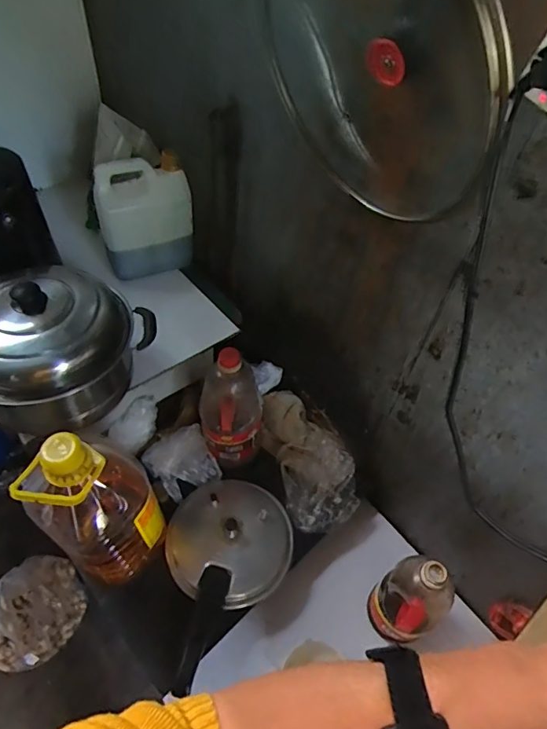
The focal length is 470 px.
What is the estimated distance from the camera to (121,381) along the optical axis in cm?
72.9

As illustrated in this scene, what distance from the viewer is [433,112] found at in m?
0.49

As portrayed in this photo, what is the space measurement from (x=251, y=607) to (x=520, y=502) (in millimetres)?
460

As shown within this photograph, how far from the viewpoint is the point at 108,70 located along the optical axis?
1.05m

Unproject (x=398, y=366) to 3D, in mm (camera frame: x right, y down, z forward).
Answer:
(193, 3, 720)

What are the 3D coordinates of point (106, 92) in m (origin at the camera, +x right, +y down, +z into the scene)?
(-0.388, -0.633, 1.086)

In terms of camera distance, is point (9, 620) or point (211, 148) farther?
point (9, 620)

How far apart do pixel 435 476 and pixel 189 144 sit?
0.72 m

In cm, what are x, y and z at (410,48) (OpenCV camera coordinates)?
(13.8, -31.7, 46.8)

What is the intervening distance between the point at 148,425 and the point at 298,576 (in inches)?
16.17

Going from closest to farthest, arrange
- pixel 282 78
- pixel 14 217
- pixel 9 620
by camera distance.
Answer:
pixel 282 78 < pixel 14 217 < pixel 9 620

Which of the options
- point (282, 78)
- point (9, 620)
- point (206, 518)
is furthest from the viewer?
point (9, 620)

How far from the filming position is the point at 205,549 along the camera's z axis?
890 millimetres

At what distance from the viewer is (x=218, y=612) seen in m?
0.76

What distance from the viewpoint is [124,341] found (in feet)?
2.31

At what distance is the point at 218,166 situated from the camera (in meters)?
0.84

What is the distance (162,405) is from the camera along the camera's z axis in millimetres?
986

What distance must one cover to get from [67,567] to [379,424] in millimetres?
1028

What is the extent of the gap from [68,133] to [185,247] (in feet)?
1.64

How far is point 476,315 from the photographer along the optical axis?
21.66 inches

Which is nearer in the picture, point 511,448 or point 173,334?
point 511,448

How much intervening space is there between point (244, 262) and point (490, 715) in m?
0.80

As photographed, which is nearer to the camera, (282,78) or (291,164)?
(282,78)
